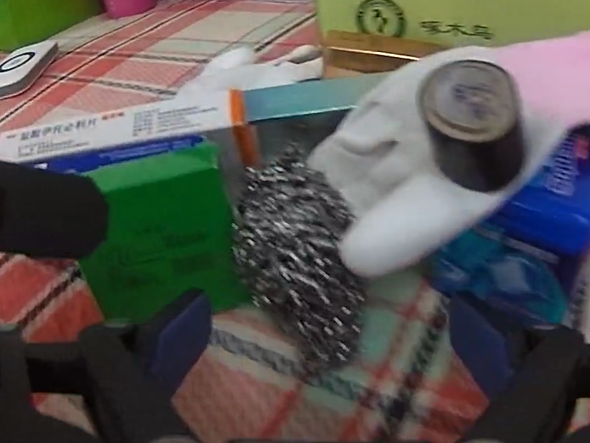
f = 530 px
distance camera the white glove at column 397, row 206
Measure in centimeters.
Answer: Approximately 15.9 cm
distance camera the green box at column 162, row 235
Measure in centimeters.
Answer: Approximately 17.7 cm
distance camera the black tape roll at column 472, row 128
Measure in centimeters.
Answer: Approximately 14.4 cm
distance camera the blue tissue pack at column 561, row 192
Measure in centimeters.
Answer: Approximately 14.8 cm
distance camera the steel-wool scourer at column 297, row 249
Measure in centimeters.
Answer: Approximately 15.9 cm
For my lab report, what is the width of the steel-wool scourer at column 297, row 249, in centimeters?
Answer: Approximately 3.5 cm
